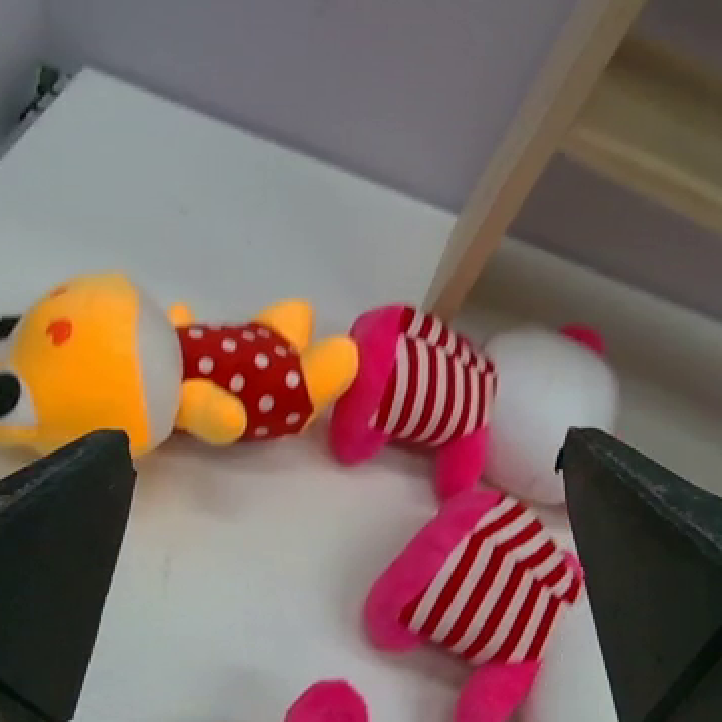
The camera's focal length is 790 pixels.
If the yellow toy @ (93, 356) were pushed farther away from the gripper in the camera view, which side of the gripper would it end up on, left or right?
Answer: left
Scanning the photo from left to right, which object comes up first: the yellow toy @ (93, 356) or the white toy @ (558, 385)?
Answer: the yellow toy
